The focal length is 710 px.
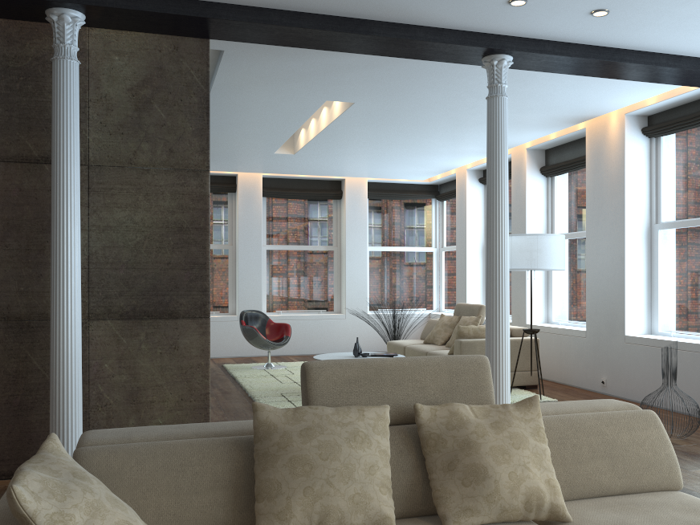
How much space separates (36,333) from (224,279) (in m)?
7.37

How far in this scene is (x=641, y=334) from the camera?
293 inches

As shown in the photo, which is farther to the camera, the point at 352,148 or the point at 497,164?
the point at 352,148

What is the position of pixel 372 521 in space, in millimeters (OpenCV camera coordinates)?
(77, 869, 2367)

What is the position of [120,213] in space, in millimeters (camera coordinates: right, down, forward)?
(-1514, -324, 4750)

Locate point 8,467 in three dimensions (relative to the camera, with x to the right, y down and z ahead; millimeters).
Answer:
(-2153, 1294, 4526)

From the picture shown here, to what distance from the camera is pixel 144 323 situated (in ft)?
15.7

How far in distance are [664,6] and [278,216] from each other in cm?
845

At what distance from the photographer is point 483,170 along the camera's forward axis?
36.9 ft

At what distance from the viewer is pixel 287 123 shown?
26.1 feet

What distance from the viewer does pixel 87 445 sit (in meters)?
2.49

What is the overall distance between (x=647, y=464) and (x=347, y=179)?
9.72 m

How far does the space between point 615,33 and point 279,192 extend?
25.3 feet

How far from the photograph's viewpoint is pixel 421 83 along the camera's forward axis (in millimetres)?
6309

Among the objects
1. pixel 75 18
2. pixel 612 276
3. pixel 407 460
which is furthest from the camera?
pixel 612 276

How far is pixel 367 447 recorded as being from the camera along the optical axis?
248 cm

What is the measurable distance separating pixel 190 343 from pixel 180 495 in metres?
2.53

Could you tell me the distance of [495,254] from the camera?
203 inches

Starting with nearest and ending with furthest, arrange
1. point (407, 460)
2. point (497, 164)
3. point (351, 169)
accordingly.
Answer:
point (407, 460) → point (497, 164) → point (351, 169)

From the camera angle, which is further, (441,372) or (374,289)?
(374,289)

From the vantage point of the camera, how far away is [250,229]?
1177cm

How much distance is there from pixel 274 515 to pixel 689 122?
20.2ft

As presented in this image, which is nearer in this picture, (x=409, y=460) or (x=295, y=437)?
(x=295, y=437)
